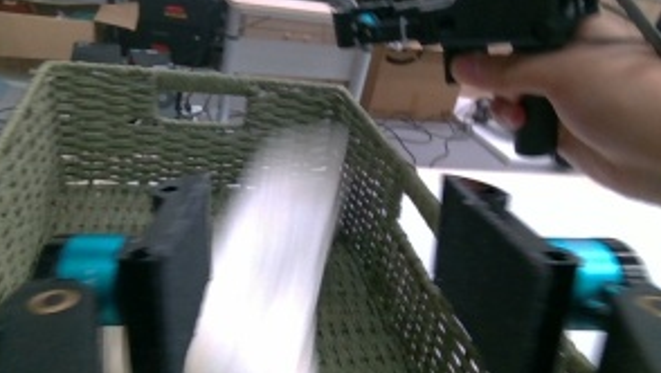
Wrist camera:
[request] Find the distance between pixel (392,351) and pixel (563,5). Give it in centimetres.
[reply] 23.1 cm.
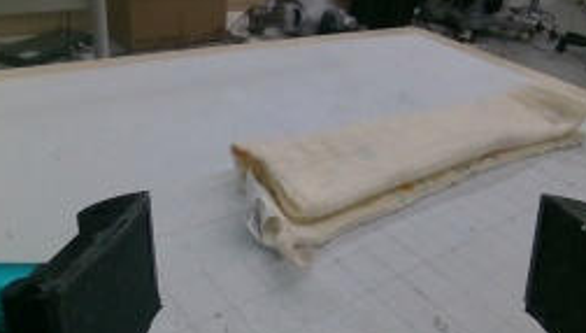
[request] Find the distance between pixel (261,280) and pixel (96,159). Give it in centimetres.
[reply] 13.8 cm.
